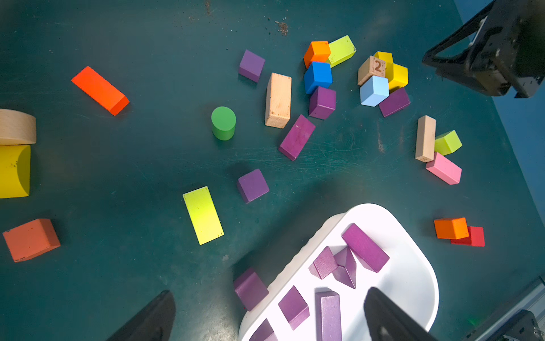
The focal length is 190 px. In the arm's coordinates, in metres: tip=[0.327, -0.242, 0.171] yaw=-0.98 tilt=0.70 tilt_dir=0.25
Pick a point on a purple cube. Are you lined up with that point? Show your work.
Purple cube: pixel (250, 288)
Spot straight below the gripper: (236, 250)
Offset right in the image ≈ 0.013 m
Offset up in the image ≈ -0.036 m
Image right, in the arm's axes = (cos(yaw), sin(yaw)) = (cos(-0.98), sin(-0.98)) = (0.557, -0.830)
Image up, in the arm's axes = (-sin(yaw), cos(yaw)) = (0.830, 0.557)
Move = offset right × image right + offset up × image up = 0.013 × (0.557, -0.830) + (-0.036) × (0.830, 0.557) = (-0.023, -0.031) m
Goal = tip + move = (0.327, -0.242) + (-0.023, -0.031) = (0.304, -0.273) m
Distance to move = √((-0.023)² + (-0.031)²) = 0.039 m
Lined up (within 0.02 m)? 0.039 ≥ 0.02, so no
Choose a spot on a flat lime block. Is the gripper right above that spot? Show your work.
Flat lime block: pixel (203, 215)
Spot straight below the gripper: (236, 250)
Offset right in the image ≈ -0.042 m
Offset up in the image ≈ 0.040 m
Image right, in the arm's axes = (cos(yaw), sin(yaw)) = (cos(-0.98), sin(-0.98)) = (0.557, -0.830)
Image up, in the arm's axes = (-sin(yaw), cos(yaw)) = (0.830, 0.557)
Move = offset right × image right + offset up × image up = -0.042 × (0.557, -0.830) + 0.040 × (0.830, 0.557) = (0.010, 0.057) m
Goal = tip + move = (0.327, -0.242) + (0.010, 0.057) = (0.337, -0.185) m
Distance to move = √(0.010² + 0.057²) = 0.058 m
Lined up (within 0.02 m)? 0.058 ≥ 0.02, so no
